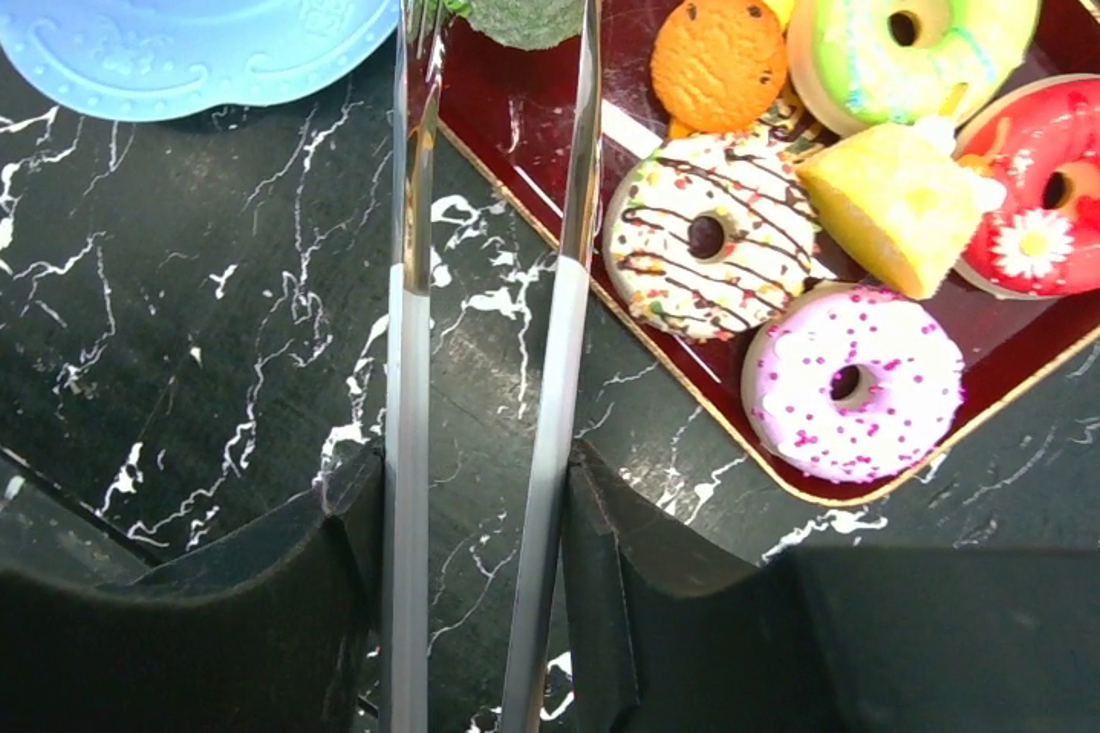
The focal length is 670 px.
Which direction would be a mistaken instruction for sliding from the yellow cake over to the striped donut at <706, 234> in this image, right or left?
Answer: Right.
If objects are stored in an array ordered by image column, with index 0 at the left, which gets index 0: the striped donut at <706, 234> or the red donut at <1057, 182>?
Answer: The striped donut.
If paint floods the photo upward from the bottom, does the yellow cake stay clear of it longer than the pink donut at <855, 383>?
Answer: Yes.
